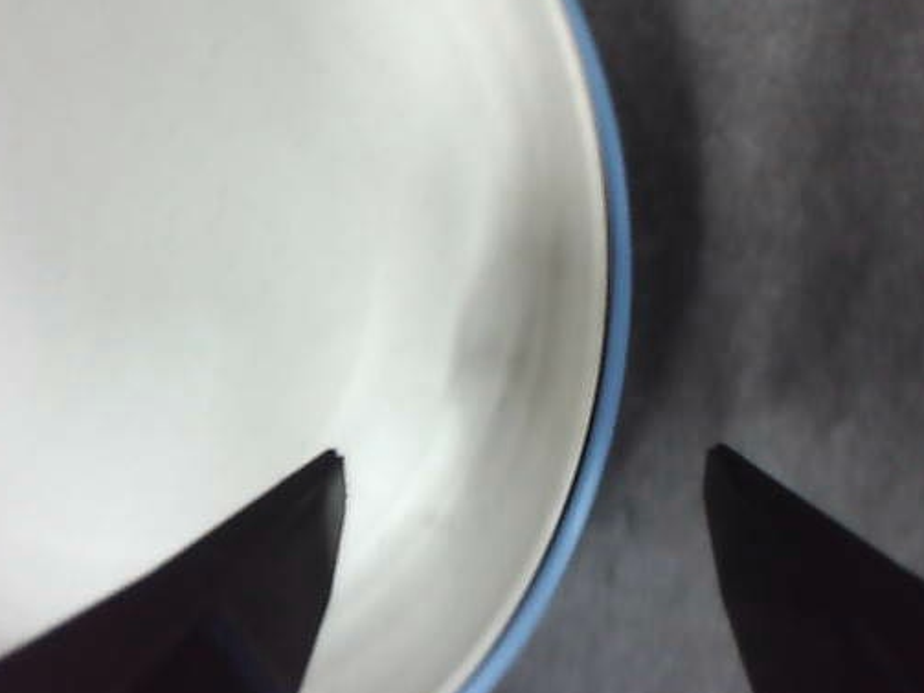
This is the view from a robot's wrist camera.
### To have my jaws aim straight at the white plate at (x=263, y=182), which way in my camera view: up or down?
up

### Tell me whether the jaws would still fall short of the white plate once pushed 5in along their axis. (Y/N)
N

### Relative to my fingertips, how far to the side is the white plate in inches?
2.1 to the left

